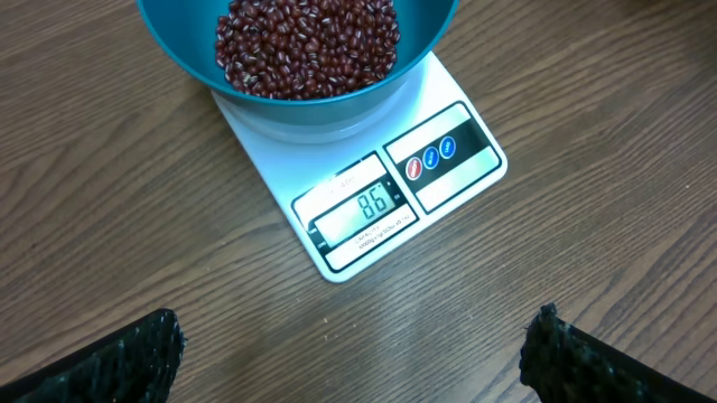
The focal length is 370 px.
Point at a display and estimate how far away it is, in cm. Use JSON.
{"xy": [370, 205], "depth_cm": 24.1}
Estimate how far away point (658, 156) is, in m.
0.276
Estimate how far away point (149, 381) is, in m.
0.083
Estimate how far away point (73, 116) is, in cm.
26.7
